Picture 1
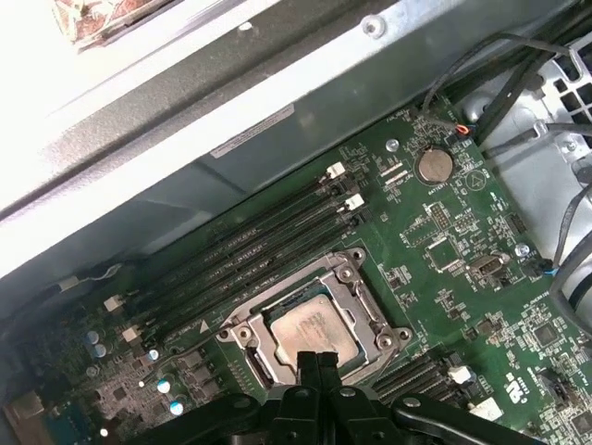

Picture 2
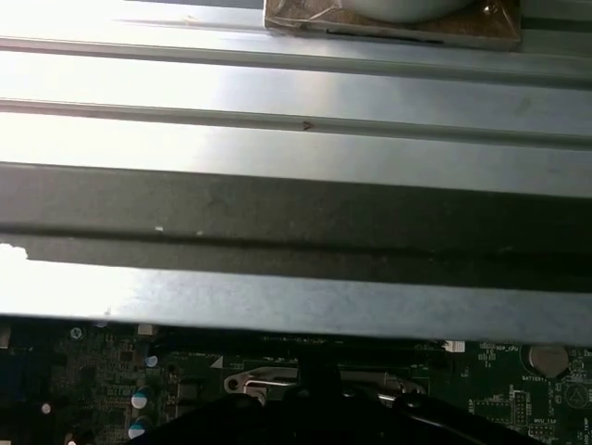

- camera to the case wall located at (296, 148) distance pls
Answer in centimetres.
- 22.3 cm
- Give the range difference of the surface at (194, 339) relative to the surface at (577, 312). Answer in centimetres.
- 14.3 cm
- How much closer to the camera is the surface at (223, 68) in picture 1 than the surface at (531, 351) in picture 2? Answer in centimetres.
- 11.3 cm
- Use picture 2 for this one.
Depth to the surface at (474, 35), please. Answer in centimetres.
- 22.3 cm
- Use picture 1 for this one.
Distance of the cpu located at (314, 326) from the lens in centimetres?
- 21.4 cm
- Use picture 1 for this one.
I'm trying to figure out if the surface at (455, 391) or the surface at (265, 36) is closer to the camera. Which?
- the surface at (265, 36)
